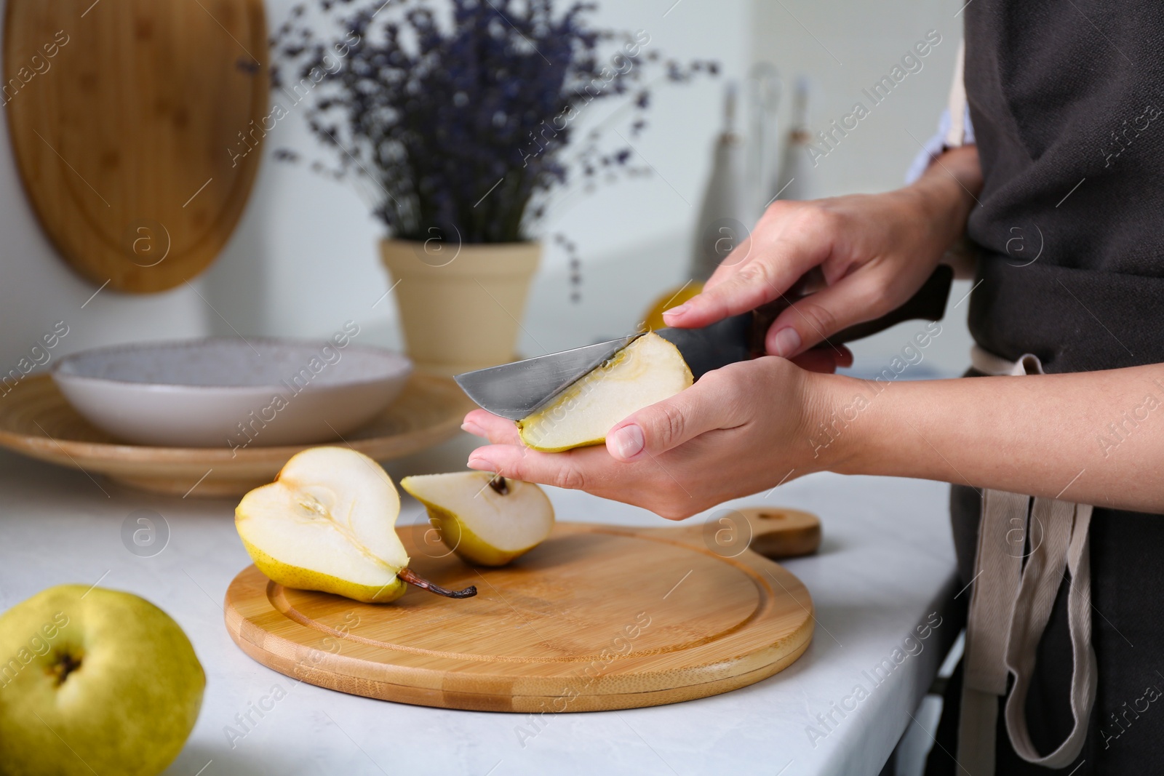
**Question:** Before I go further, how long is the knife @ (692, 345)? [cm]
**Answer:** about 24.4 cm

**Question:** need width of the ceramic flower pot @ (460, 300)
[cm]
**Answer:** about 10.1 cm

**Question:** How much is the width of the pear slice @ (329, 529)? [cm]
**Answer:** about 7.0 cm

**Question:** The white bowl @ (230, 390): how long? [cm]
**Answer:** about 19.8 cm

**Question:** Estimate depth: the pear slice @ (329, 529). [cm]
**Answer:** about 74.0 cm

